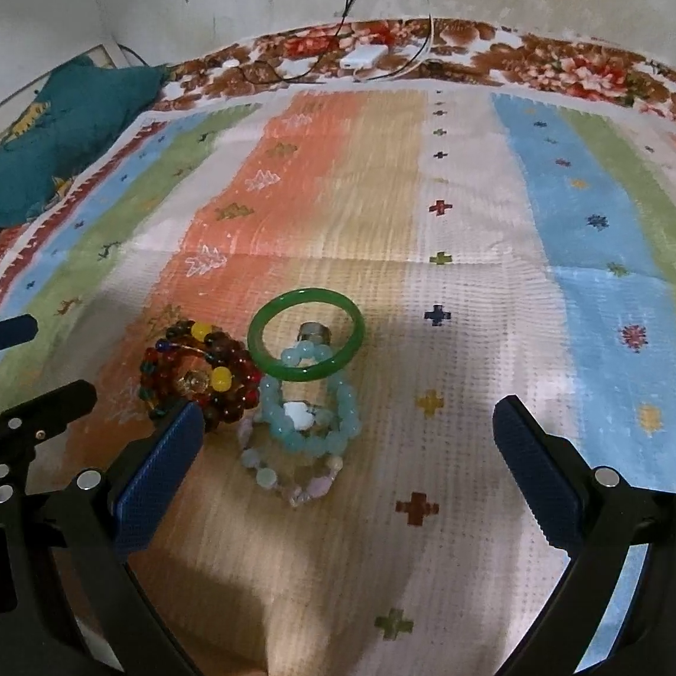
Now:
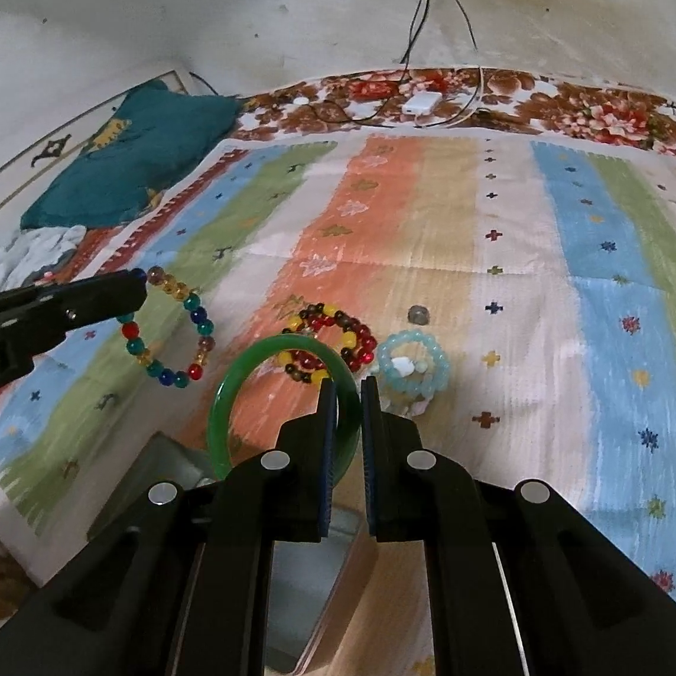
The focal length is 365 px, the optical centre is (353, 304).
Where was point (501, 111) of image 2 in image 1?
[456, 62]
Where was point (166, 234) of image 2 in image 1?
[66, 228]
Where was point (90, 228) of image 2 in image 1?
[2, 227]
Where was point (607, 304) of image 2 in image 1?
[602, 307]
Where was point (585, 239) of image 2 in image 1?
[566, 210]
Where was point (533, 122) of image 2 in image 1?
[493, 73]
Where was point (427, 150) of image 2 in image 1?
[363, 106]
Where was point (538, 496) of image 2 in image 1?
on the gripper
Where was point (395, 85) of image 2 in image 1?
[335, 40]
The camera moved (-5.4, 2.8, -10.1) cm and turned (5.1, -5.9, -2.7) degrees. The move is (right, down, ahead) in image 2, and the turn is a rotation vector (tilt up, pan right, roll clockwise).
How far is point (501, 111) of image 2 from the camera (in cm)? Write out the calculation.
In image 1: (456, 62)
Lens distortion: too large to triangulate
Estimated depth ≈ 68.7 cm
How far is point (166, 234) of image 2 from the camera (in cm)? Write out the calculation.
In image 1: (66, 228)
Lens distortion: too large to triangulate
Estimated depth ≈ 54.2 cm
